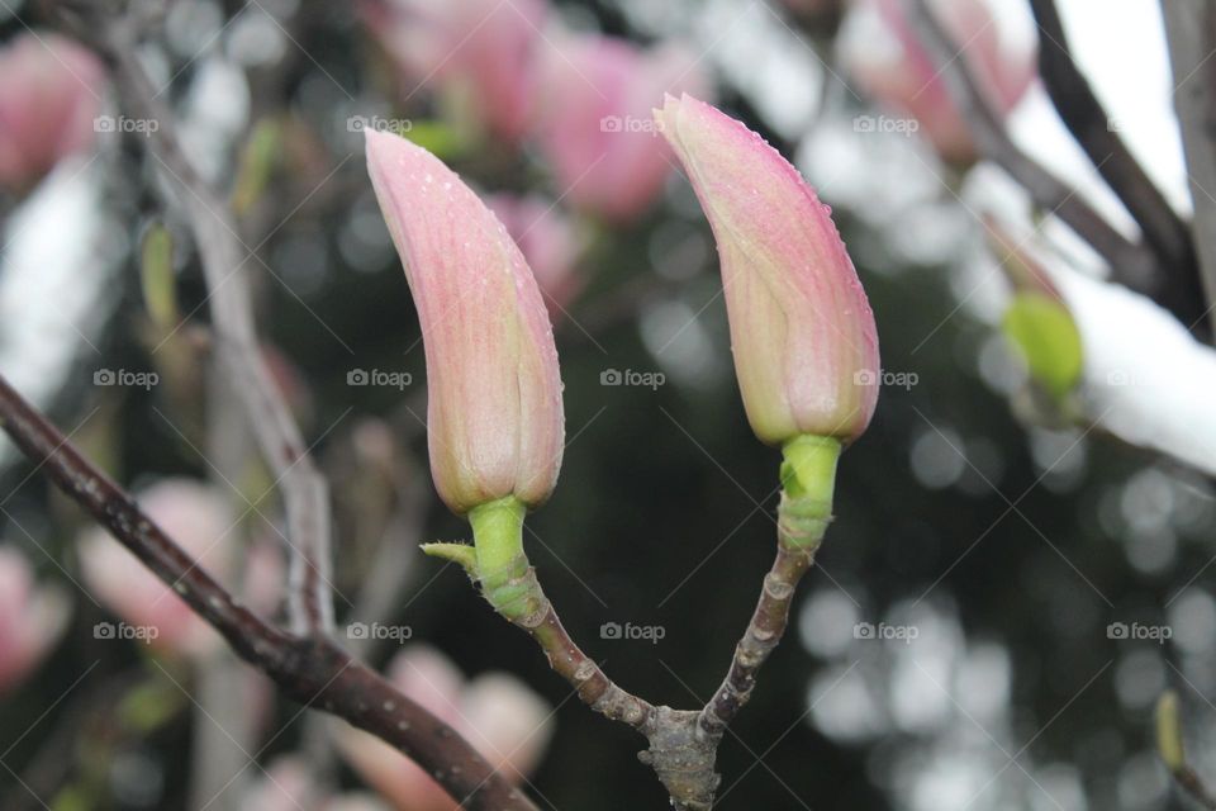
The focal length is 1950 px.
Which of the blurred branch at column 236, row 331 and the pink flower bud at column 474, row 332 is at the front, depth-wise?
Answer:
Going with the pink flower bud.
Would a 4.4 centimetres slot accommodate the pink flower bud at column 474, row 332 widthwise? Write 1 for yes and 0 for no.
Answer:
1
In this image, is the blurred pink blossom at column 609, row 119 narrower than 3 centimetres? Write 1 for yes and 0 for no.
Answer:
0
